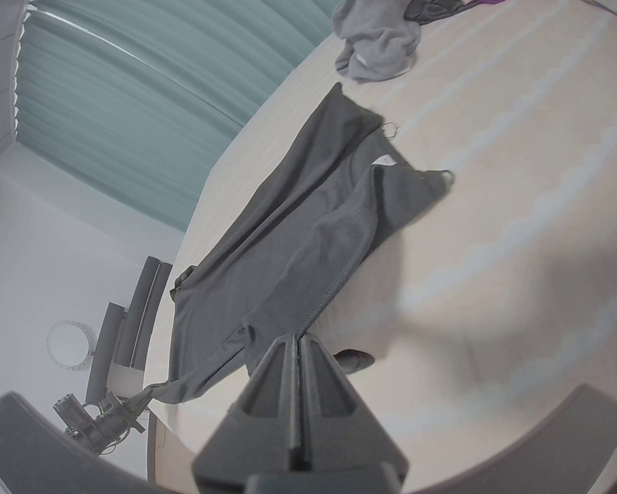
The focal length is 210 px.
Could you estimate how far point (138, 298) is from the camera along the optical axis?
1700 millimetres

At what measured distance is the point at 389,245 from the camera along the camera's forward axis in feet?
0.513

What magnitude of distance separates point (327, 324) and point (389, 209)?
106mm

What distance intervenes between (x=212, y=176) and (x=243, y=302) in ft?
3.606

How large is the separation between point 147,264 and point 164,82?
183.3cm

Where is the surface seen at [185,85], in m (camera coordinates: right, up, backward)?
(-0.870, 1.147, -1.055)

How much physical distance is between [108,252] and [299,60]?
8.791ft

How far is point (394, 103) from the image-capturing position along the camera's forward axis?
213 mm

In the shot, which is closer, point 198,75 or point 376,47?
point 376,47

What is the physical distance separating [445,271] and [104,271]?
2.809 m

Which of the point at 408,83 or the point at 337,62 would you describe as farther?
the point at 337,62

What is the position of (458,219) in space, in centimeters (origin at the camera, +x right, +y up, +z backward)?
(10.5, 1.7, -12.6)

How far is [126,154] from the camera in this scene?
1387 millimetres

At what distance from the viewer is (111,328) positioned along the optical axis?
1.394 metres

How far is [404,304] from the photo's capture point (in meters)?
0.134

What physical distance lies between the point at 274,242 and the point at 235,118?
1520mm

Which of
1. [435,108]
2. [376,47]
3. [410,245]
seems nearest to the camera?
[410,245]

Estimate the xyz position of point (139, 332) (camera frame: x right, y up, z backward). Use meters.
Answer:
(-1.648, -0.886, -1.584)

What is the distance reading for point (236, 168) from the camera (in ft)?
2.206

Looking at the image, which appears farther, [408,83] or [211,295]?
[211,295]

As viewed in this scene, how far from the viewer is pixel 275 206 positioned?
293 millimetres

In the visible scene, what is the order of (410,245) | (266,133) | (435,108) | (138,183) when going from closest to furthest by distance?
(410,245) < (435,108) < (266,133) < (138,183)

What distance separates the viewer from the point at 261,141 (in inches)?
23.08
